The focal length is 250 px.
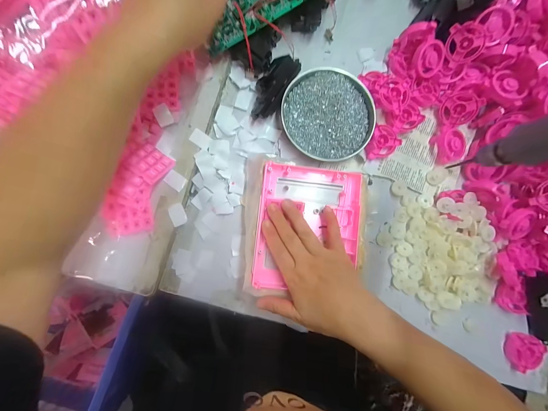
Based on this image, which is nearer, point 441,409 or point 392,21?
point 441,409

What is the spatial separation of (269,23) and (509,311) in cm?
55.0

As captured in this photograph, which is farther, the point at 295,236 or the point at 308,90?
the point at 308,90

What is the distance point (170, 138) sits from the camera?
1.133 ft

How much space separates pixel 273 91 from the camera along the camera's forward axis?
0.35 metres

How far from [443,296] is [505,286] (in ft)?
0.33

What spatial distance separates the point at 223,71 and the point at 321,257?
297 mm

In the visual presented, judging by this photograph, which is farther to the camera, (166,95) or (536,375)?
(536,375)

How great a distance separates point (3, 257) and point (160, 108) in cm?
23.6

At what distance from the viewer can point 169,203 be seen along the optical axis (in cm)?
34.0

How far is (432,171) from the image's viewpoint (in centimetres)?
39.2

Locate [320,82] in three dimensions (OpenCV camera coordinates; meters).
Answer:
(0.067, -0.179, 0.365)

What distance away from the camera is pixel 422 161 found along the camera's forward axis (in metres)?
0.40

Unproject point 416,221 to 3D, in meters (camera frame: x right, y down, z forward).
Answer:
(0.216, 0.025, 0.382)

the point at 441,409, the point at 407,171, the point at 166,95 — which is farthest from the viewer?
the point at 407,171

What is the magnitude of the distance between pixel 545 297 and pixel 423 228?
195mm

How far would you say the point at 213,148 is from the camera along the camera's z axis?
0.36 meters

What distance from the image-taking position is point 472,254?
37.2 cm

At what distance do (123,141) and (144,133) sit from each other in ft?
0.38

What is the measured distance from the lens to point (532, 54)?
34.0 cm

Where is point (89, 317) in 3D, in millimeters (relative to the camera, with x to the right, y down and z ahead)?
(-647, 391, 871)

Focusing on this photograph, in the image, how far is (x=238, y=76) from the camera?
0.37 m

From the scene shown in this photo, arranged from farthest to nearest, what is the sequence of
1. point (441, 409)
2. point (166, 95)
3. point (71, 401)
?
1. point (71, 401)
2. point (166, 95)
3. point (441, 409)
